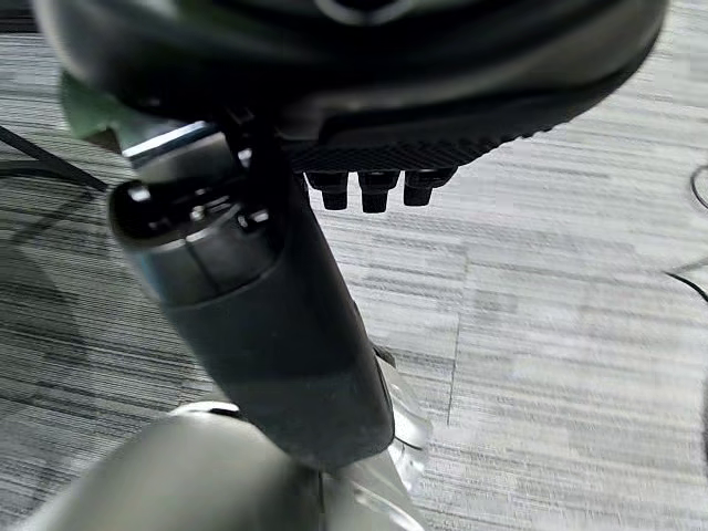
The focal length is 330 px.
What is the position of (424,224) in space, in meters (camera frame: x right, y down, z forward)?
(0.147, -0.110, 0.687)

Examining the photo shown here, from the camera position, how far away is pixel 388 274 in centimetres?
67.3

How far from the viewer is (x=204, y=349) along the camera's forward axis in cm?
5.3

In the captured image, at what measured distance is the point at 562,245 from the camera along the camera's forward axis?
25.90 inches

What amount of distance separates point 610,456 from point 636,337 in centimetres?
21.9

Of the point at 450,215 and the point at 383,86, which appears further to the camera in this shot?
the point at 450,215

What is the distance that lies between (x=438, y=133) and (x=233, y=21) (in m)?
0.04

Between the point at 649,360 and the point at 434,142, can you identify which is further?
the point at 649,360

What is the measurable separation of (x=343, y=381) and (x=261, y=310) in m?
0.03

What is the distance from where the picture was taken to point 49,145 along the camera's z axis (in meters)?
0.79

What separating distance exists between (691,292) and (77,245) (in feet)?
4.13

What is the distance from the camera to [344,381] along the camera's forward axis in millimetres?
75

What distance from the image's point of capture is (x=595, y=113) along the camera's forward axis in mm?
706

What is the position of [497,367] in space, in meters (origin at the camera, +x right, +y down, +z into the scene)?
(0.269, 0.170, 0.622)

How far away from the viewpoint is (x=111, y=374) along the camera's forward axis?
677 mm

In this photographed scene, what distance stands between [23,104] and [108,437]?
0.84 metres

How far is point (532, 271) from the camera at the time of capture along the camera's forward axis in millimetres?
652

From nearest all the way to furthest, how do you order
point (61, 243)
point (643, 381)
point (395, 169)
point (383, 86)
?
point (383, 86)
point (395, 169)
point (643, 381)
point (61, 243)

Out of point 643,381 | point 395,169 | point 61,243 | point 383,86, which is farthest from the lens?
point 61,243

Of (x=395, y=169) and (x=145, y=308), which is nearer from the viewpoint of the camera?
(x=395, y=169)

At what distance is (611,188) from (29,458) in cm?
129.4

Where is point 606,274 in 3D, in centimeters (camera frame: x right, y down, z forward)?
(48.8, -0.4, 64.1)

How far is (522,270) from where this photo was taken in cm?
65.4
